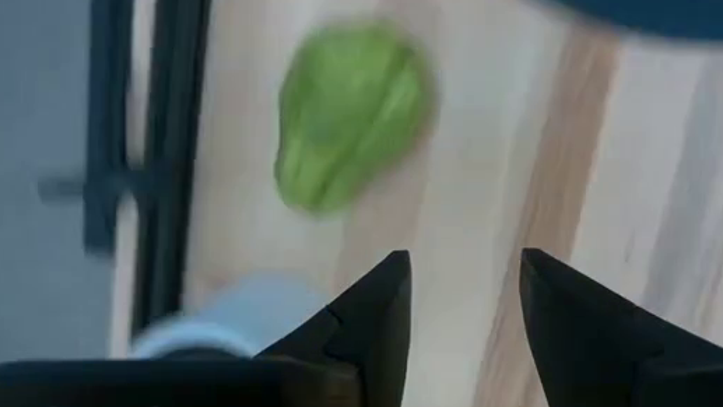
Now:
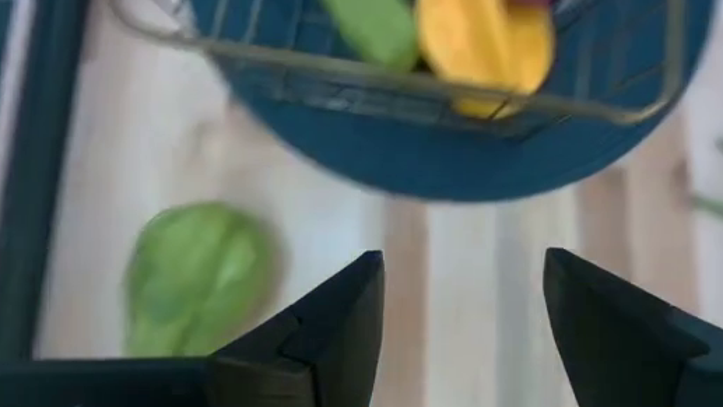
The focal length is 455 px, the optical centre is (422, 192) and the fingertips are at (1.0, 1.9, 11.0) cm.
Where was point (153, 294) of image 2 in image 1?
[312, 111]
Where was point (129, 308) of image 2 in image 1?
[281, 120]
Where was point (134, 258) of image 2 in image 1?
[292, 71]
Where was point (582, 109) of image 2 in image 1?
out of view
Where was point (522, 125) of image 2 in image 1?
out of view
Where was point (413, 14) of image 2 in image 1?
out of view
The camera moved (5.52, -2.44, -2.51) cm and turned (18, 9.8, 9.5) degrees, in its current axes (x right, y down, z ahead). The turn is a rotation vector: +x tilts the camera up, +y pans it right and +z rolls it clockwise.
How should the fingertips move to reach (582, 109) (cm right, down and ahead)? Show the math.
Same point in image 1: out of view, so can't triangulate
Depth ≈ 17.2 cm
Right of the camera = (x - centre x) * depth / focal length = (582 - 422) * 17.2 / 455 = 6.0 cm
Down from the camera = (y - centre y) * depth / focal length = (109 - 192) * 17.2 / 455 = -3.1 cm
Offset = (right, down, depth) - fingertips = (6.0, -3.1, 17.2) - (1.0, 1.9, 11.0) = (5.0, -5.0, 6.2) cm
If I closed now, would that point be between the fingertips? no
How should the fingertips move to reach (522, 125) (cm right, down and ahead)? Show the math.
Same point in image 1: out of view, so can't triangulate
Depth ≈ 29.8 cm
Right of the camera = (x - centre x) * depth / focal length = (522 - 422) * 29.8 / 455 = 6.5 cm
Down from the camera = (y - centre y) * depth / focal length = (125 - 192) * 29.8 / 455 = -4.4 cm
Offset = (right, down, depth) - fingertips = (6.5, -4.4, 29.8) - (1.0, 1.9, 11.0) = (5.5, -6.3, 18.8) cm
If I closed now, would that point be between the fingertips? no
